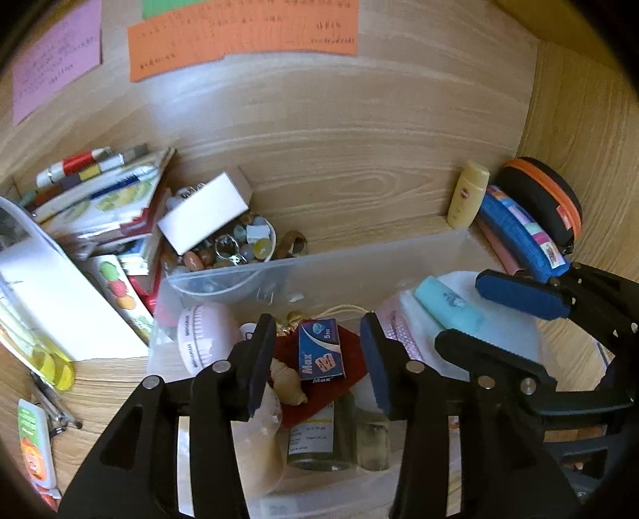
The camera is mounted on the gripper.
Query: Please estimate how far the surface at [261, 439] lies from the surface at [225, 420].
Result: 0.053 meters
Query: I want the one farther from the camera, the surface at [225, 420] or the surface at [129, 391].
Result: the surface at [129, 391]
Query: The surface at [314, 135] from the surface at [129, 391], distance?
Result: 0.308 meters
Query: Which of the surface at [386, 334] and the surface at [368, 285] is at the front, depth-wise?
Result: the surface at [386, 334]
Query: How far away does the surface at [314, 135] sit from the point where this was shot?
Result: 0.222 meters
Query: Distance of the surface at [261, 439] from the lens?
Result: 0.092 meters
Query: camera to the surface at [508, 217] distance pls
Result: 0.250 meters
